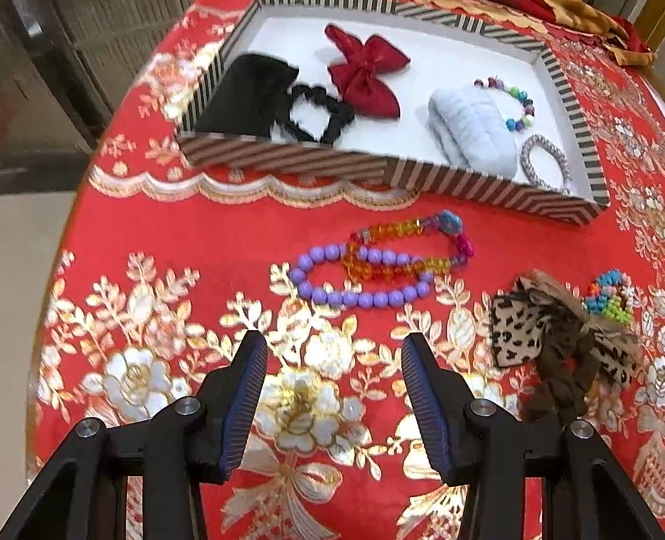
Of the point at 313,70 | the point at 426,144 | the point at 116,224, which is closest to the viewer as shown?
the point at 116,224

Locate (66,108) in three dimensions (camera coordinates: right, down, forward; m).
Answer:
(-0.905, -0.541, 0.829)

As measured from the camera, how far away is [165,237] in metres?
0.221

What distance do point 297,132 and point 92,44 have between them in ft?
3.304

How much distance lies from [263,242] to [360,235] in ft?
0.206

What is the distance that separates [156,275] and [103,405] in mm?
97

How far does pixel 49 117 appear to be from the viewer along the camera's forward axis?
33.05 inches

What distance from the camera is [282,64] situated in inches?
10.03

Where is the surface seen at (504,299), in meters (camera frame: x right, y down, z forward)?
(0.110, 0.019, 0.204)

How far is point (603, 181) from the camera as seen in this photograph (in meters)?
0.209

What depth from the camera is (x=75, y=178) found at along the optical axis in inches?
45.34

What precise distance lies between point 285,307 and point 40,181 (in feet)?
5.464

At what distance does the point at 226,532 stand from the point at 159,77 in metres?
0.373

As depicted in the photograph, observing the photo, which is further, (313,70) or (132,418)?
(313,70)

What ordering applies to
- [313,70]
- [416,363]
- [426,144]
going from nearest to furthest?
[416,363] < [426,144] < [313,70]

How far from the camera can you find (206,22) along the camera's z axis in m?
0.310

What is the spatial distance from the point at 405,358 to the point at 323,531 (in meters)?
0.133

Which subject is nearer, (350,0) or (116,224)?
(116,224)

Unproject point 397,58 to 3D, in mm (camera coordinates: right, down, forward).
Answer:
(60, -193, 274)

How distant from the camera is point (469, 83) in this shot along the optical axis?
283 mm

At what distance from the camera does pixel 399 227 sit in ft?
0.729

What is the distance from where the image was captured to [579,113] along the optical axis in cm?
23.9

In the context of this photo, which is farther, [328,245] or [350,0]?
[350,0]
